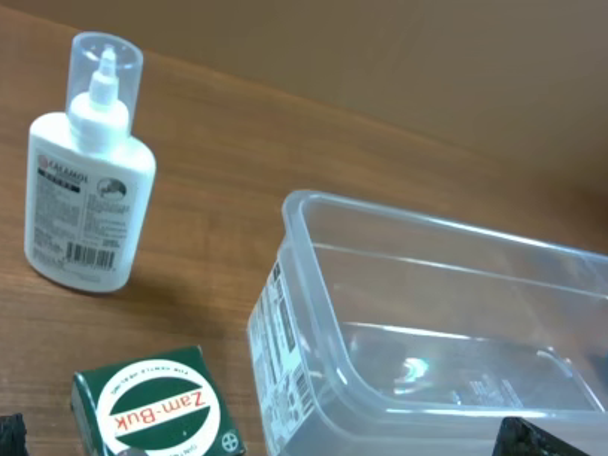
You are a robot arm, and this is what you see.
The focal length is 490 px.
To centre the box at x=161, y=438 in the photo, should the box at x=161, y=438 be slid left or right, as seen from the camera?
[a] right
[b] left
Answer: [a]
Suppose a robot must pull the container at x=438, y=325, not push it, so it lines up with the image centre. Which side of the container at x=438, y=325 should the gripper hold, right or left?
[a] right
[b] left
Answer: [b]
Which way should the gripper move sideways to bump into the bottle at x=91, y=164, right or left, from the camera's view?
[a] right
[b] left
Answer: [b]
